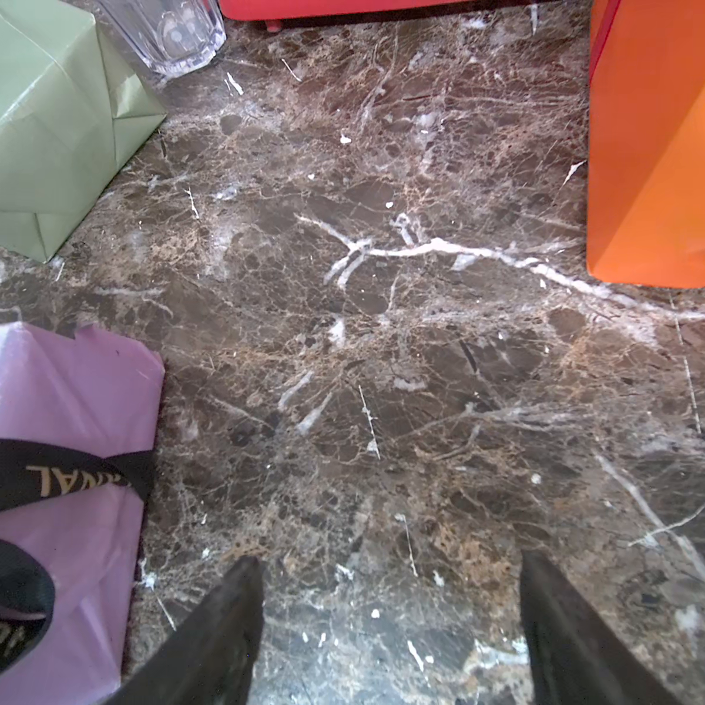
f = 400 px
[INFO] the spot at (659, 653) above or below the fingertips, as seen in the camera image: below
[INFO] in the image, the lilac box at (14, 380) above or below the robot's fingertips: above
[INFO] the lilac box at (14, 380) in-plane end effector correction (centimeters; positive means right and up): (-13.2, 1.7)
